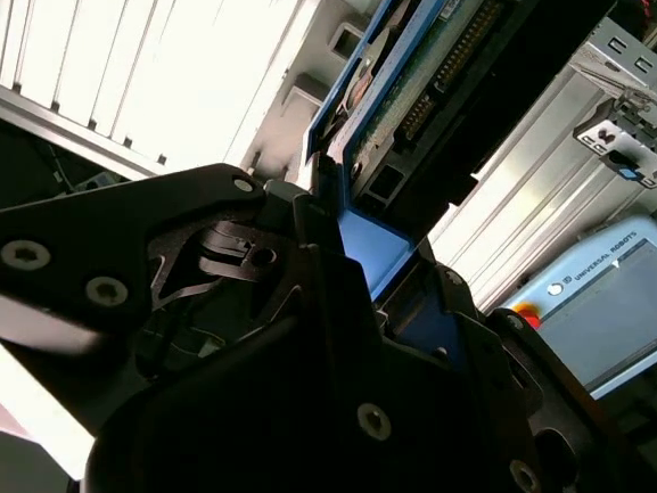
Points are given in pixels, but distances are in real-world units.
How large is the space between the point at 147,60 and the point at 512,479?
1.561 feet

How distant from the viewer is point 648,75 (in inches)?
10.66

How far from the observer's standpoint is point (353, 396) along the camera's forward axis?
0.07 metres

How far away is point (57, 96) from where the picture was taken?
18.01 inches

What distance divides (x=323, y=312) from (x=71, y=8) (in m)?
0.47

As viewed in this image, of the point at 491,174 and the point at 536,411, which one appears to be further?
the point at 491,174

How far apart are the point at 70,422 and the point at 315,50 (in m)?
0.42

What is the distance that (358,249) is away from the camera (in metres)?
0.14

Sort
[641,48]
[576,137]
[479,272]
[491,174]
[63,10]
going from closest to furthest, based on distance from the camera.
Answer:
[641,48] → [576,137] → [63,10] → [491,174] → [479,272]

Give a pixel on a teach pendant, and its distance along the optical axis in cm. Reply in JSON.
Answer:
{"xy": [610, 305], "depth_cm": 55.4}

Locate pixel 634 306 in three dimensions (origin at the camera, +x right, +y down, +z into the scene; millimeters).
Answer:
(378, 74, 556)

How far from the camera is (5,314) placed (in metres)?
0.06

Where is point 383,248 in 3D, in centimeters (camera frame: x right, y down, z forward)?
(1.6, 0.1, 13.5)

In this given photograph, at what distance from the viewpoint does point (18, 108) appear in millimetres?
465

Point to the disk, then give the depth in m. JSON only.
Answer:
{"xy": [440, 65], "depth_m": 0.119}

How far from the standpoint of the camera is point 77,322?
0.06 m

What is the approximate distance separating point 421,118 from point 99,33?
1.391 feet

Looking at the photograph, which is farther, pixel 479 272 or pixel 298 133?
pixel 479 272

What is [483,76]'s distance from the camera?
0.11 metres
